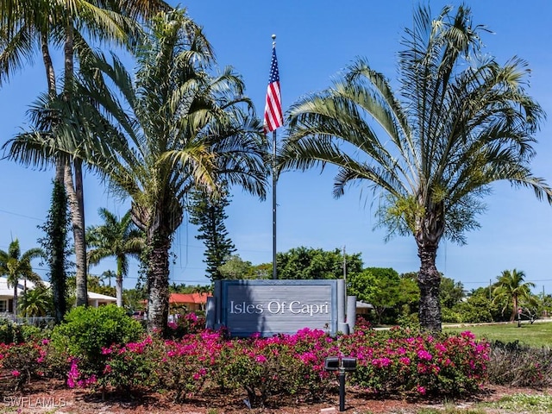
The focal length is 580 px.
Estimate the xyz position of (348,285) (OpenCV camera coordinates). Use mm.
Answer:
(6637, 7186, 52938)

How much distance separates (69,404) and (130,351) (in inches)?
47.4

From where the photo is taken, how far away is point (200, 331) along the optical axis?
1284 cm

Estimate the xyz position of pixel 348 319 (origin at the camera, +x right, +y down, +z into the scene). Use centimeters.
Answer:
(160, 248, 1280)

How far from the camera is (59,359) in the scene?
9.52 meters

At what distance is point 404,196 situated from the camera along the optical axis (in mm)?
12906

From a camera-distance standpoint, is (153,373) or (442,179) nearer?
(153,373)

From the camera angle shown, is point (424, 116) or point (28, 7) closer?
point (28, 7)

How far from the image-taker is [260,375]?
8242 mm

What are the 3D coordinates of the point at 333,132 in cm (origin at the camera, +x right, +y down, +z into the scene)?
(125, -163, 1270)

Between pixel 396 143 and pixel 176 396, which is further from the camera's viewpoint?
pixel 396 143

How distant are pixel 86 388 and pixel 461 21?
949 centimetres

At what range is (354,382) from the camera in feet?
29.5

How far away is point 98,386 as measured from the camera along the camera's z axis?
8.73 metres

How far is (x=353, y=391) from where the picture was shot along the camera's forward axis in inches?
372

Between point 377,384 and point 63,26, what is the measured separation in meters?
13.1

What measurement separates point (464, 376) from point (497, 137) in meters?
5.82

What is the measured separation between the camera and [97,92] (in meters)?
12.6

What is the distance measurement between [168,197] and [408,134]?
17.6 feet

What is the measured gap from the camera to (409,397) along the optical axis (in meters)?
9.02

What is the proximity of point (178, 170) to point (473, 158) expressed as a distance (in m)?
6.22
